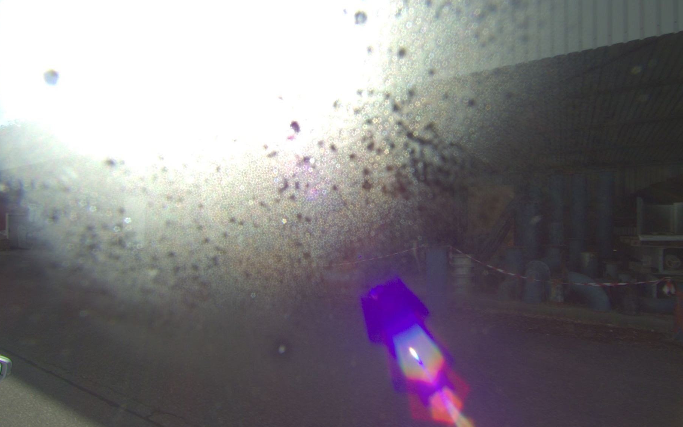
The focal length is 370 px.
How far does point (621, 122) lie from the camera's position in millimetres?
12290

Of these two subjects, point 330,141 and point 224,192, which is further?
point 330,141

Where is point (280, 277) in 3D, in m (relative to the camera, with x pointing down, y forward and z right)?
(1.46, 8.67, -1.46)

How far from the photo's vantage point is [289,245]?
11.0 m

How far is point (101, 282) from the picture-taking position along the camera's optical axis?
8.70 metres

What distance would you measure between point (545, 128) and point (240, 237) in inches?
443

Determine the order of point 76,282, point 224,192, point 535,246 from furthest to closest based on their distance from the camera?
point 224,192 → point 76,282 → point 535,246

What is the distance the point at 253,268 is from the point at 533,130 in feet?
36.3

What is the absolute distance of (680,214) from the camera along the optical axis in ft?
23.4

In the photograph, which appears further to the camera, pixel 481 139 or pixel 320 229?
pixel 481 139

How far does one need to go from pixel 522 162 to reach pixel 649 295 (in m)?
9.49

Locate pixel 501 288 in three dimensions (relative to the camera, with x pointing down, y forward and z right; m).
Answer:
(1.31, 6.75, 2.93)

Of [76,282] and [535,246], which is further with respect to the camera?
[76,282]

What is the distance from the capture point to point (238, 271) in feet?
29.7

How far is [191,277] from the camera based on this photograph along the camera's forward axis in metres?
9.25

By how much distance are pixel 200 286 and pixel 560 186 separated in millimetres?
8659

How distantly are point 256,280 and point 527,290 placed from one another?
5587 millimetres

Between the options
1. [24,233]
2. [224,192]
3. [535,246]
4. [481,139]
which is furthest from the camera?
[24,233]

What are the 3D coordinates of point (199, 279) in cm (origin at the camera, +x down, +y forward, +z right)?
(157, 908, -355)

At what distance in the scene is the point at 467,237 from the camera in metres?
13.6

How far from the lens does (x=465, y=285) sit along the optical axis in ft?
23.3

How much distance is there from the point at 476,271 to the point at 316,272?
3.48 meters

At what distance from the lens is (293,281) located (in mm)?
8183
